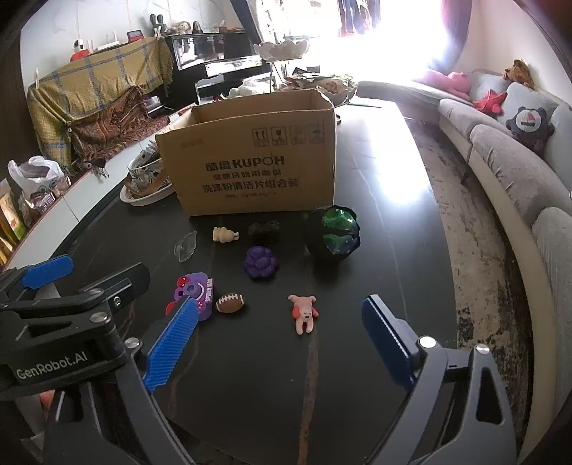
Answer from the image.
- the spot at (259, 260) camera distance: 0.241 metres
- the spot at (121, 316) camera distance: 0.225 metres
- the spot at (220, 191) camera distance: 0.305 metres
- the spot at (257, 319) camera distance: 0.215 metres
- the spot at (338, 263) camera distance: 0.253 metres
